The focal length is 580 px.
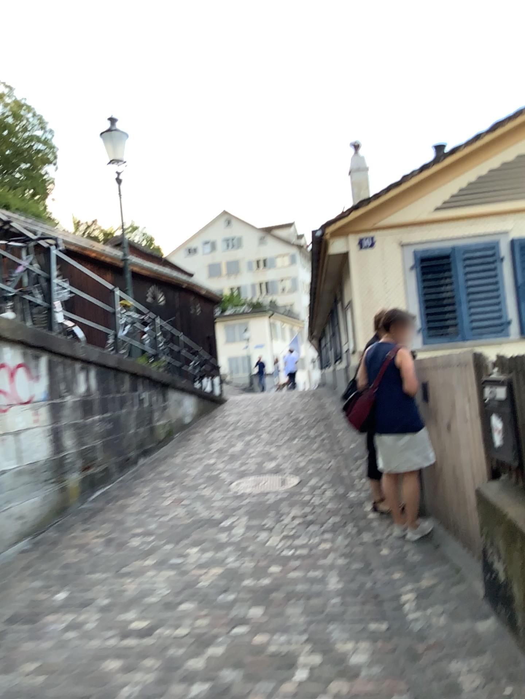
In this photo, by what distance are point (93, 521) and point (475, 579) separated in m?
3.16

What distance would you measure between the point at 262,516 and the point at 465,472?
6.71 feet

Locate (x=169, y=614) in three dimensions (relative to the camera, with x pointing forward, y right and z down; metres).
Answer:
(3.08, -0.49, 1.45)

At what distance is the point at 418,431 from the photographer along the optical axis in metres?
4.05

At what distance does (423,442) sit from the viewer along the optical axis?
13.3 feet

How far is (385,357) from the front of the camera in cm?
406

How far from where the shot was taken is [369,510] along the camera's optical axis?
4.61 meters

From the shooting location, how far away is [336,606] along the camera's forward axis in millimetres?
3068

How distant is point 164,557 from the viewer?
13.0ft

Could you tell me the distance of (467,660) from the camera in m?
2.43

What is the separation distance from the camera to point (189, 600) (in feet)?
10.6

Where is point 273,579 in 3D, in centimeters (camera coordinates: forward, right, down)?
(347, 7, 142)

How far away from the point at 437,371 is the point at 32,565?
3.00 m

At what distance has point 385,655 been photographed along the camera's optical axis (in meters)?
2.56

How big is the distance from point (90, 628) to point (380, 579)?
5.28ft

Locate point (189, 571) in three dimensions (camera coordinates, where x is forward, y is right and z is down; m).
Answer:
(3.68, -0.46, 1.45)
